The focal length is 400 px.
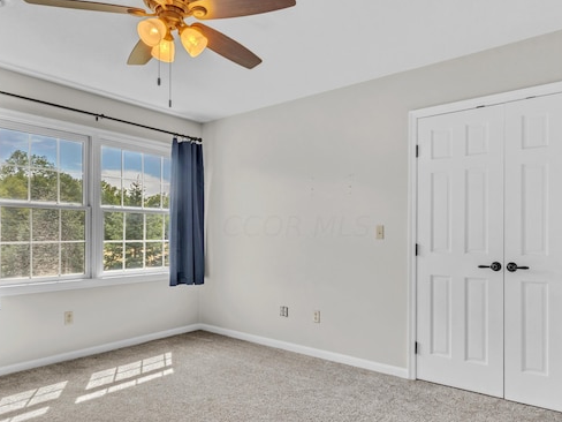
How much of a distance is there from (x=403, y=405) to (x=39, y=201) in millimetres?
3545

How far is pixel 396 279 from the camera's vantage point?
340 cm

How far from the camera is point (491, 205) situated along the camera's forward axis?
2.95m

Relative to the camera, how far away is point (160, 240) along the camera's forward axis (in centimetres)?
478

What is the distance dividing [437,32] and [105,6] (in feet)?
6.87

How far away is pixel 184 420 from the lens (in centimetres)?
259

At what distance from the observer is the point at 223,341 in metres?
4.44

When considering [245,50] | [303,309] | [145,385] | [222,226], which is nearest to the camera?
[245,50]

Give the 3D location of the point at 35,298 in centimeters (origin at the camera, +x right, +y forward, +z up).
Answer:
(-217, 362, -77)

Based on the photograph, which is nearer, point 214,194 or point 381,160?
point 381,160

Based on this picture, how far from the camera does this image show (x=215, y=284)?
4891 millimetres

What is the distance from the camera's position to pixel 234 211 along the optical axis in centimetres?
475

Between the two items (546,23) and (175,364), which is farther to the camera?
(175,364)

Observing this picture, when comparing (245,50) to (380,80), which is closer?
(245,50)

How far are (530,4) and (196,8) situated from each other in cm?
199

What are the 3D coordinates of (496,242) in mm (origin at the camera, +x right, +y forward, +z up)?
(1598, 2909, -235)

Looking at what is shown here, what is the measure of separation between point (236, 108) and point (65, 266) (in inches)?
93.9

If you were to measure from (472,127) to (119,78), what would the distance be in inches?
121

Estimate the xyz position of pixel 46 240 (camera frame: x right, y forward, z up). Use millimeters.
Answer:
(-2164, 3800, -276)

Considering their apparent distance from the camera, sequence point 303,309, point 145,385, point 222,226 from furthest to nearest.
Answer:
1. point 222,226
2. point 303,309
3. point 145,385

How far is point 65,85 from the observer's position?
3.91 m

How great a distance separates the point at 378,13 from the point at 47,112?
9.92ft

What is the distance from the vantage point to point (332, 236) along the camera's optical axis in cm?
387
